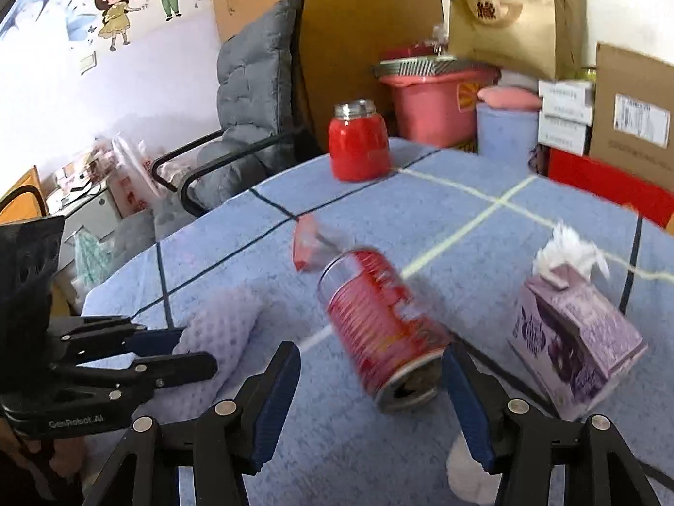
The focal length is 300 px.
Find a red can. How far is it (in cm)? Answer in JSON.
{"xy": [394, 343], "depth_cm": 12.8}
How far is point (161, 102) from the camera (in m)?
0.96
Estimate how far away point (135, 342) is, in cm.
15.3
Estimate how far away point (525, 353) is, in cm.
15.1
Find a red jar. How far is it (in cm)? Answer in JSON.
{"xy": [359, 148], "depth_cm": 35.5}
